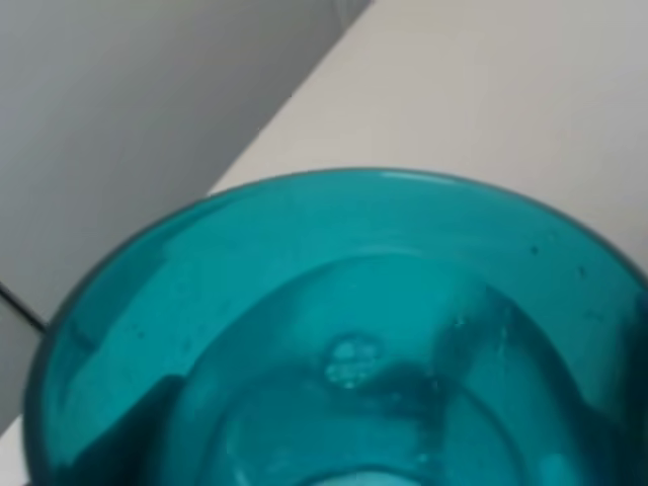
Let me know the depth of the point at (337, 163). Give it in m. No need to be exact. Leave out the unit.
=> 0.39
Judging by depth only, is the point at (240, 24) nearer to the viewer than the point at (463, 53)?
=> Nope.
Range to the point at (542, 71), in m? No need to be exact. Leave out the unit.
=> 0.41
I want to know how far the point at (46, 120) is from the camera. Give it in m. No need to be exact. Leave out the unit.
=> 0.42
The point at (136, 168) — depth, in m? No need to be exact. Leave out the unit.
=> 0.50
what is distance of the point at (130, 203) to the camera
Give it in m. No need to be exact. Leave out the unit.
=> 0.51
